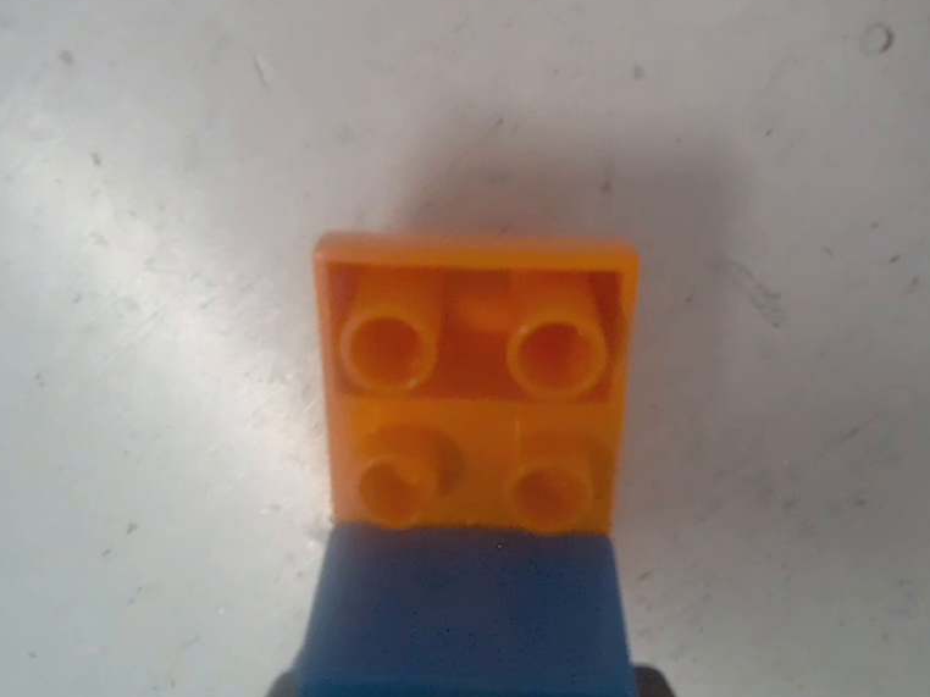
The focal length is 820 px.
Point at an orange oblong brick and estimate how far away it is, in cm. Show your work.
Pixel: (471, 331)
Opposite edges: (325, 379), (625, 387)
Size in the image = sqrt((625 - 325)**2 + (387 - 379)**2) = 300 px
Actual size ~ 3.1 cm
Depth = focal length * actual size / size in the image = 820 * 3.1 / 300 = 8.5 cm
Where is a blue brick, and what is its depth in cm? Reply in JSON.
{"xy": [463, 667], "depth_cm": 7.7}
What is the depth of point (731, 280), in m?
0.102
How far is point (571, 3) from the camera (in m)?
0.096
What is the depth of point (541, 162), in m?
0.100
